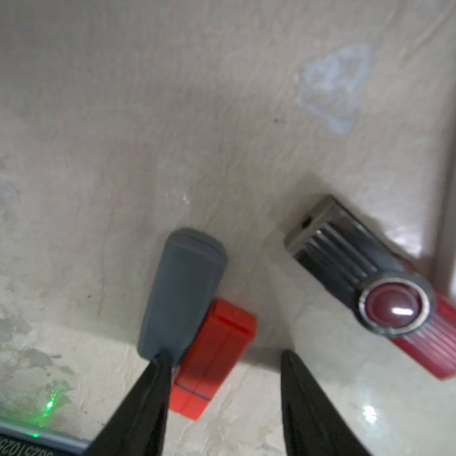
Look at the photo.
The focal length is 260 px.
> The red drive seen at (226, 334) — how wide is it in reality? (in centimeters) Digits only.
1.5
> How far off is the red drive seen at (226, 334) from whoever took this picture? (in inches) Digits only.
3.1
